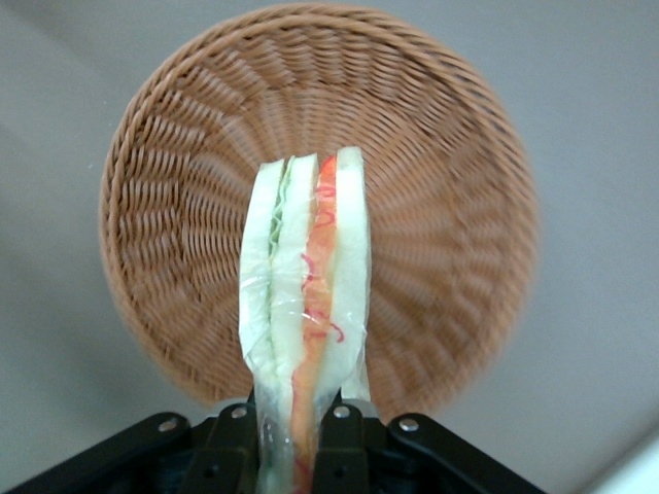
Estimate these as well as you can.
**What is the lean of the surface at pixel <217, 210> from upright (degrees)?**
86

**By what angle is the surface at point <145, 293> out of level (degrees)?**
56

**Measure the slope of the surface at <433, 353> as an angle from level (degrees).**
55

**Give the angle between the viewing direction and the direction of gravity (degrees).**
11

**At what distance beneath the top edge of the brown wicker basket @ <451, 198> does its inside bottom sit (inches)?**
1.8

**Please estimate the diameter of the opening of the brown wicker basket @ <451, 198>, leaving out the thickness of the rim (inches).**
10.5

